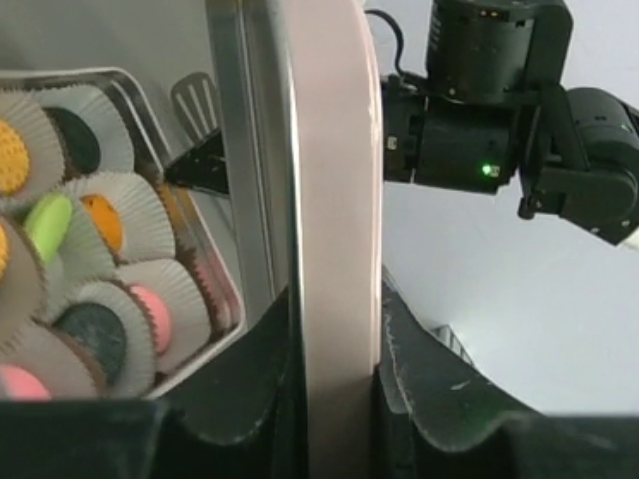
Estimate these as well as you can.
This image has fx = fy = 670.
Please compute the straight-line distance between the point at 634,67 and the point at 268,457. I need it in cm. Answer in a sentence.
The actual distance between the point at 634,67 and the point at 268,457 is close to 73.8 centimetres.
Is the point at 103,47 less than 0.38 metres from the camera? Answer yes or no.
no
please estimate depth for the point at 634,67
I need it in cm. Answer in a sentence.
The camera sees the point at 634,67 at a depth of 68.8 centimetres.
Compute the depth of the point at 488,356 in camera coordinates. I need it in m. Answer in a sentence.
In this image, the depth of the point at 488,356 is roughly 0.942 metres.
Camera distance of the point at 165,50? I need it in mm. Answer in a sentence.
The point at 165,50 is at a depth of 573 millimetres.
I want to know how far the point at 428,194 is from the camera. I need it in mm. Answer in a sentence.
The distance from the camera to the point at 428,194 is 824 millimetres.
